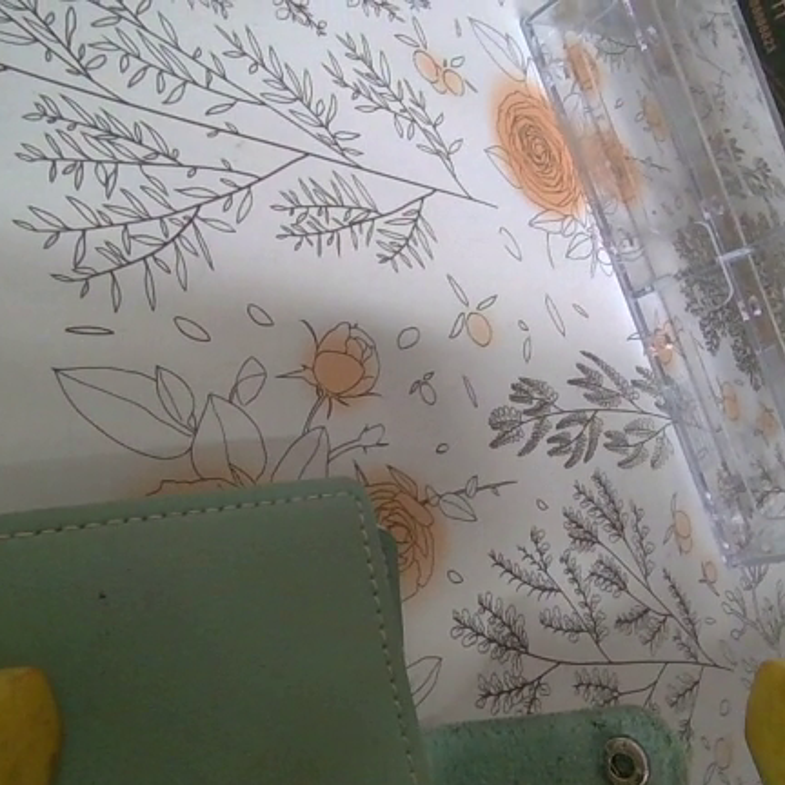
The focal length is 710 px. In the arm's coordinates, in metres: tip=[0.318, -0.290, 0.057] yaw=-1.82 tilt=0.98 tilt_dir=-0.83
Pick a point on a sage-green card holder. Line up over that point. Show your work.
Sage-green card holder: pixel (166, 675)
Where the gripper would land: (313, 693)
Offset right in the picture ≈ -0.023 m
Offset up in the picture ≈ 0.004 m
Picture right, in the arm's axes = (cos(yaw), sin(yaw)) = (cos(-1.82), sin(-1.82)) = (-0.247, -0.969)
Picture up, in the arm's axes = (-sin(yaw), cos(yaw)) = (0.969, -0.247)
Move = offset right * picture right + offset up * picture up = -0.023 * (-0.247, -0.969) + 0.004 * (0.969, -0.247) = (0.010, 0.021) m
Goal = tip + move = (0.318, -0.290) + (0.010, 0.021) = (0.328, -0.269) m
Distance to move = sqrt(0.010^2 + 0.021^2) = 0.023 m
Lined up to begin with (within 0.02 m)? 0.023 >= 0.02, so no
